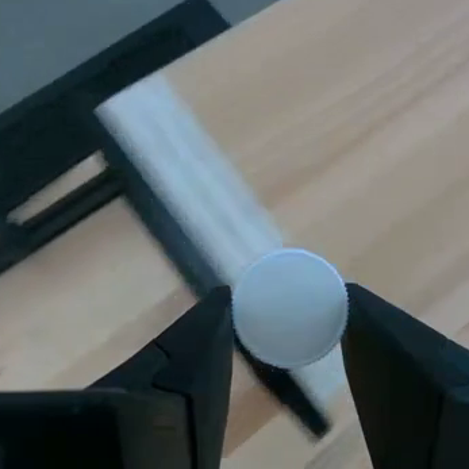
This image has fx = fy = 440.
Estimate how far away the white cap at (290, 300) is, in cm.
10.0
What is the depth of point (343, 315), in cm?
9.7
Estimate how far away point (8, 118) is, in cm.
65.1
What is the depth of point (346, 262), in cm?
23.7
